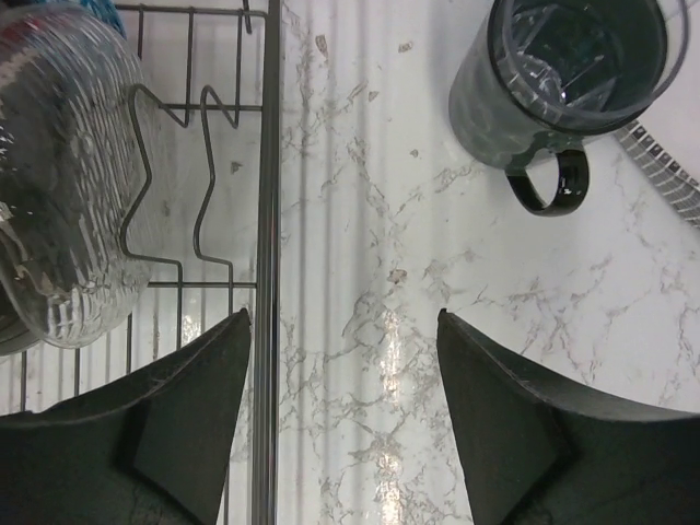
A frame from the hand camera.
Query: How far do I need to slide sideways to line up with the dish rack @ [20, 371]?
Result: 20.7 centimetres to the left
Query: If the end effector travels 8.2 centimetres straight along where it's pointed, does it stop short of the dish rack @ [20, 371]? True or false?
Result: false
